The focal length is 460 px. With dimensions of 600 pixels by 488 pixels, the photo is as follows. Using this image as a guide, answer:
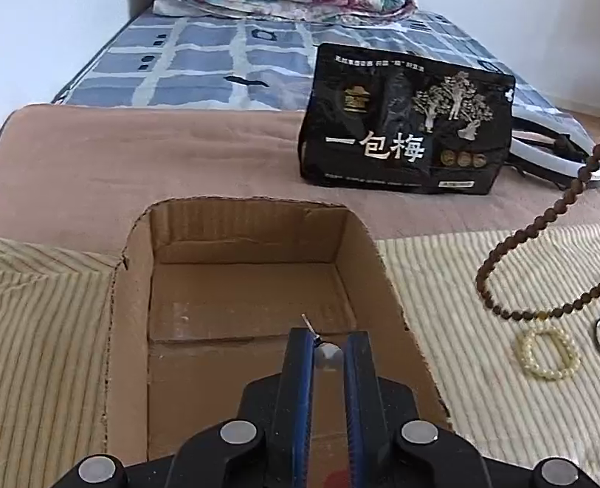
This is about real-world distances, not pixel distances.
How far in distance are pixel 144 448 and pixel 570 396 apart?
31.6 cm

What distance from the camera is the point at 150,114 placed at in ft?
1.845

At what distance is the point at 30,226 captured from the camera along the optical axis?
38.0cm

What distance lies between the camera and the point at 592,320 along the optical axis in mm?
370

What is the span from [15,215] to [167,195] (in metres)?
0.160

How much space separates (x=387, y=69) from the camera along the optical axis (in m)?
0.440

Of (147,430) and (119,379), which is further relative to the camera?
(147,430)

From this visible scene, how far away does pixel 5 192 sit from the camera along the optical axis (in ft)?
1.342

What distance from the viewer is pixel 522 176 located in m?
0.570

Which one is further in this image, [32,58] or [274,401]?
[32,58]

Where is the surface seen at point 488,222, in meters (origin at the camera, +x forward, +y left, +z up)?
(0.479, -0.210, 0.023)

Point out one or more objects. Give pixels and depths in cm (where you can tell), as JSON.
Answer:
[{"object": "black snack bag", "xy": [404, 131], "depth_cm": 46.7}, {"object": "open cardboard box", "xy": [131, 322], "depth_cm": 27.8}, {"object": "small pale stud", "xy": [329, 351]}, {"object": "cream bead bracelet", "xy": [547, 353]}, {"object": "striped cloth", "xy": [471, 427]}]

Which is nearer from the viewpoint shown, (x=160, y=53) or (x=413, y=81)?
(x=413, y=81)

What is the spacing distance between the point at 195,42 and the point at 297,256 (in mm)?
691

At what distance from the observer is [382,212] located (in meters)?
0.463

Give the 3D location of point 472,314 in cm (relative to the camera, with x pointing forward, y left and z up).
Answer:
(36.8, -14.7, -6.1)

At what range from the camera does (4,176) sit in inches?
16.79

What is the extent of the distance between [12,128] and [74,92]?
19.1cm
